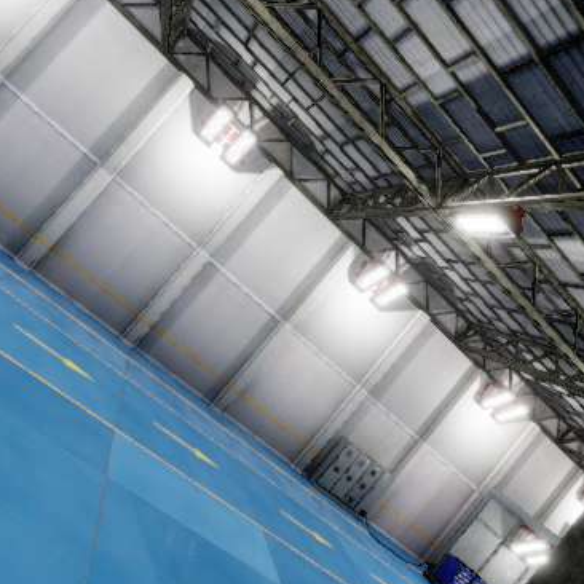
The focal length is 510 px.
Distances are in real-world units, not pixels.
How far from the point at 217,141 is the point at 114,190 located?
3.79 metres

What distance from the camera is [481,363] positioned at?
844 inches

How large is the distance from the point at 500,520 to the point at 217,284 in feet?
48.8

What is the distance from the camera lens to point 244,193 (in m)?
17.9

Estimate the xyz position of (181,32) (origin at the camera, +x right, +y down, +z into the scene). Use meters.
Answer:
(-3.51, -8.22, 16.89)

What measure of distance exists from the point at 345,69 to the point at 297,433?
13.1 meters

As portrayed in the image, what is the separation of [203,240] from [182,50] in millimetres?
6075

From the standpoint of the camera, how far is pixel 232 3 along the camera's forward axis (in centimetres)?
1335

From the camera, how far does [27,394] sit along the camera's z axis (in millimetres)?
8853

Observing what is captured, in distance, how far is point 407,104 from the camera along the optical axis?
1112cm

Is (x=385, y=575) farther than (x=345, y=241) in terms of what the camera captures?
No

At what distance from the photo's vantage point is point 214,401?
1843 cm

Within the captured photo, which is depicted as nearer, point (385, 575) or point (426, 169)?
point (426, 169)

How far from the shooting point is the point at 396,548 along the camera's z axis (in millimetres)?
20657

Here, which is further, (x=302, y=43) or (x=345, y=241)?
(x=345, y=241)

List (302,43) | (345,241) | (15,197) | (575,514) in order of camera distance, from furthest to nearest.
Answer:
1. (575,514)
2. (345,241)
3. (15,197)
4. (302,43)

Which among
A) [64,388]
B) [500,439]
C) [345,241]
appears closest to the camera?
[64,388]

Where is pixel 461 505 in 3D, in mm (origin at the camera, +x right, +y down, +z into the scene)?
(7576, 9502, 22017)

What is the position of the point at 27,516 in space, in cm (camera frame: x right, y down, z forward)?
(-316, 270, 605)

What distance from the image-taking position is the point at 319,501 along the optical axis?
703 inches

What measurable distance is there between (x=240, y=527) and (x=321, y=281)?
10170 mm

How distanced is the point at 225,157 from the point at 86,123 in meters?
4.39

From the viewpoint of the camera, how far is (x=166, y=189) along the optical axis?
56.9 feet
